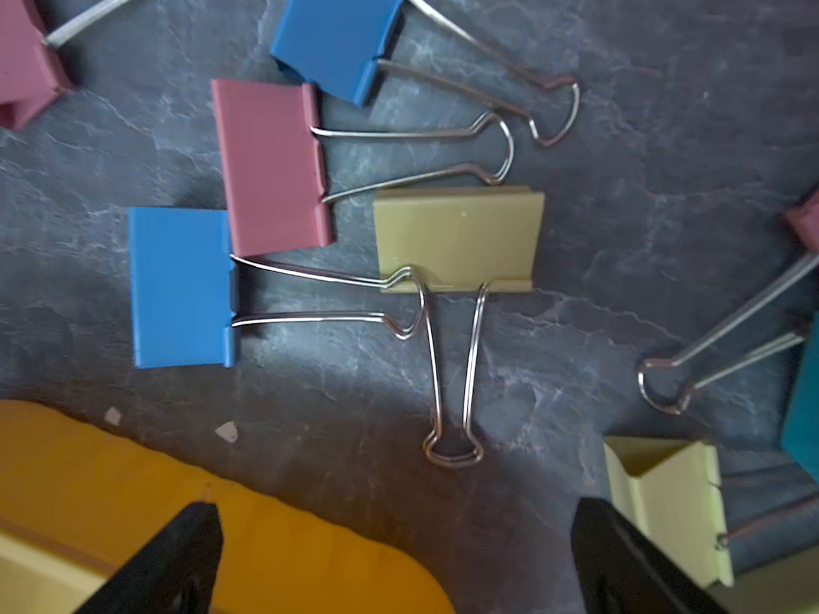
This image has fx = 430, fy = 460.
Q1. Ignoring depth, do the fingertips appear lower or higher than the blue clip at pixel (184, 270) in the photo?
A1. Lower.

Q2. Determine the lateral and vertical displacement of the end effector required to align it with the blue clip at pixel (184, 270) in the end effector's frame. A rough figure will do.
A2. Left by 3in / up by 1in.

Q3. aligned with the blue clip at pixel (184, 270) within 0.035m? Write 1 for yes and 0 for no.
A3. 0

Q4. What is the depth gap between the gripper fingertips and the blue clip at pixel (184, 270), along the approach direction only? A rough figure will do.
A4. Approx. 3in.

